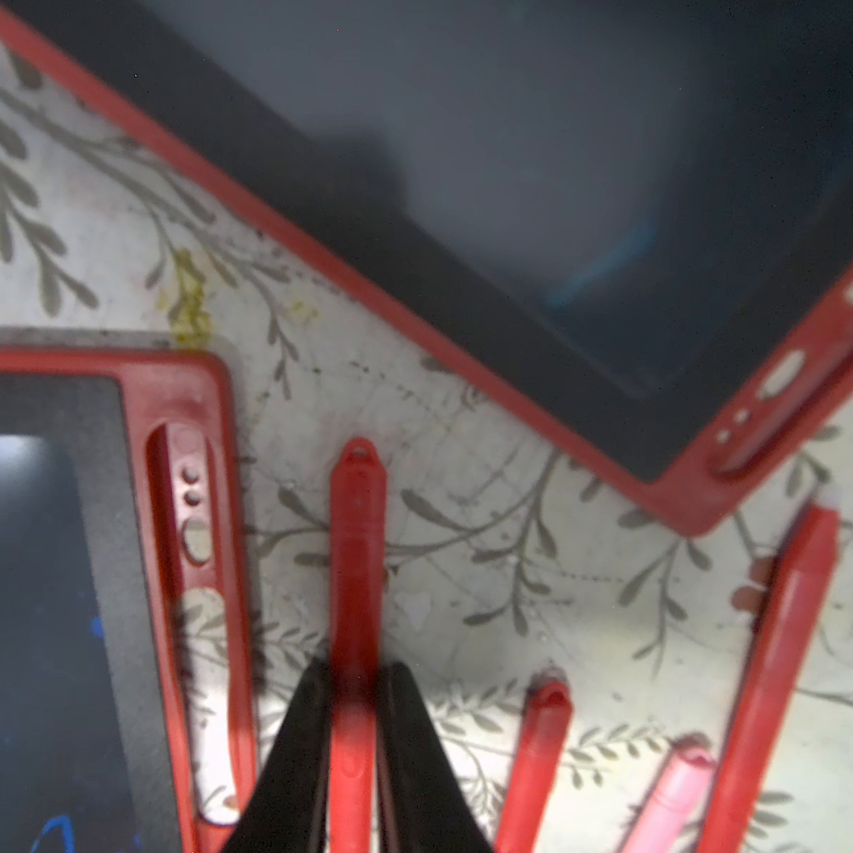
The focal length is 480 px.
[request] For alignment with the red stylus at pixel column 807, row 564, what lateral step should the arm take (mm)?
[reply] 78 mm to the right
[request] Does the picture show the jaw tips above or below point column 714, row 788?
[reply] above
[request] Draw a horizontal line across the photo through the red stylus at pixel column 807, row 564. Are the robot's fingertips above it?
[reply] no
